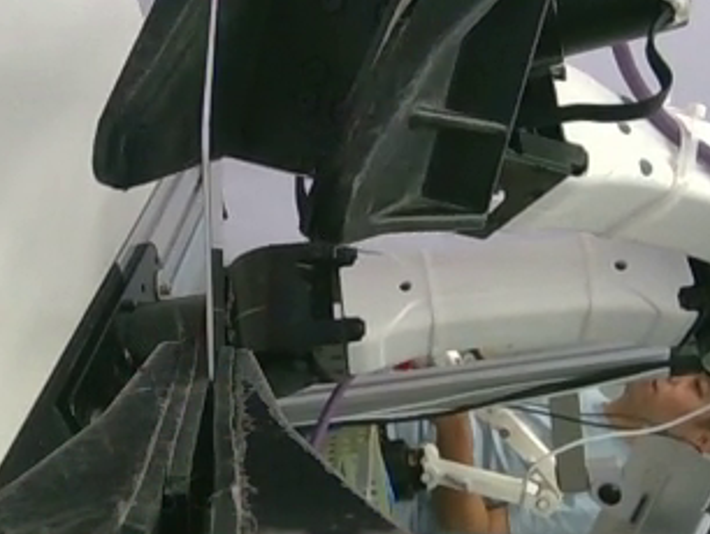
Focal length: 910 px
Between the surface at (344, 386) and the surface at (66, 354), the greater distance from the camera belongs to the surface at (344, 386).
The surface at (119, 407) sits 106 mm from the camera.
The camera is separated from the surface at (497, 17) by 204 mm.
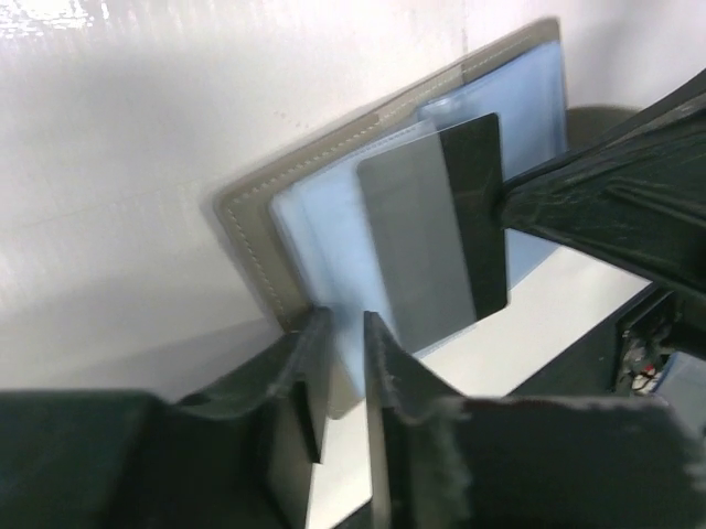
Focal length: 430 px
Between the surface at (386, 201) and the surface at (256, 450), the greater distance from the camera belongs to the surface at (386, 201).
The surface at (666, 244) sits 149 mm from the camera.
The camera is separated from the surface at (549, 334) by 264 mm.
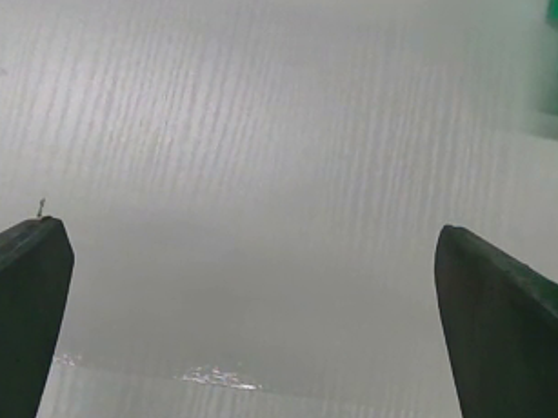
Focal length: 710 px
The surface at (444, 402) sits 311 mm from the camera.
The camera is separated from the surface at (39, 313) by 132 mm.
